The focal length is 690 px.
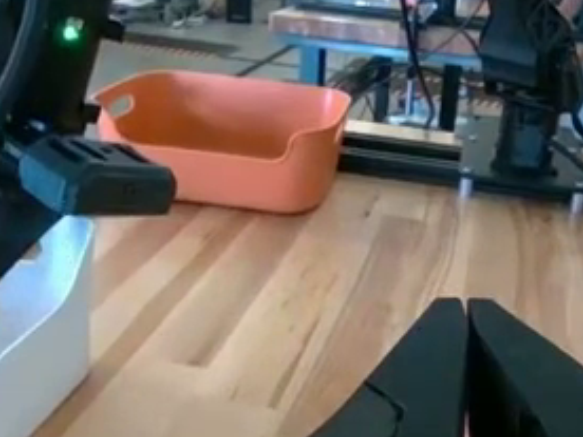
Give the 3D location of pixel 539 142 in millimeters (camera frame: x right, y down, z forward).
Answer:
(236, -72, 623)

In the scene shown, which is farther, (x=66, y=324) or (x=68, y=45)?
(x=66, y=324)

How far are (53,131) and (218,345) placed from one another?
0.547ft

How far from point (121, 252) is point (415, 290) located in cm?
21.3

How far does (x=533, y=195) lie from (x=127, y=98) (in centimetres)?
38.4

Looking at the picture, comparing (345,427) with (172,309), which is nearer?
(345,427)

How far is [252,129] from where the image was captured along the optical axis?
0.667 m

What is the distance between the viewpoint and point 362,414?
67 mm

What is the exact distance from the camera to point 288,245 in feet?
1.762

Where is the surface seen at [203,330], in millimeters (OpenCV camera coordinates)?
(-51, 68, 430)

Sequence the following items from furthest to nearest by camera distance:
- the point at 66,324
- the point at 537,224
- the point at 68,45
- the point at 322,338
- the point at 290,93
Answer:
the point at 290,93 > the point at 537,224 > the point at 322,338 > the point at 66,324 > the point at 68,45

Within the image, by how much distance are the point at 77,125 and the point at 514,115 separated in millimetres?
442

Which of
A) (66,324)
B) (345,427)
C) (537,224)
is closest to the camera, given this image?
(345,427)

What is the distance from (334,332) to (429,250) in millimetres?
140

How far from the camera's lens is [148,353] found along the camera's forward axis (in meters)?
0.409

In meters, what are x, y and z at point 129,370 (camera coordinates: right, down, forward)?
(-0.086, 0.083, 0.395)

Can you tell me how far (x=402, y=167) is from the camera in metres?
0.672

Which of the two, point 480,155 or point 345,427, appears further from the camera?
point 480,155

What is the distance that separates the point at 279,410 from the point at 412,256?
203 mm

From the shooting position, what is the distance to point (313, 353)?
0.408 meters

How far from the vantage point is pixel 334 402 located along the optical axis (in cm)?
36.8

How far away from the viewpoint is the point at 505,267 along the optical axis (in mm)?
508

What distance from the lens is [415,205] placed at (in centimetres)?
61.3
